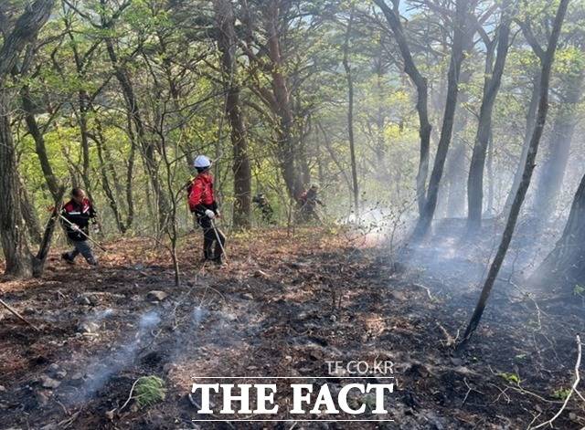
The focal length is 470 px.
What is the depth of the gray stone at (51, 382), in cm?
418.4
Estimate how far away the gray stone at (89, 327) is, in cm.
518.4
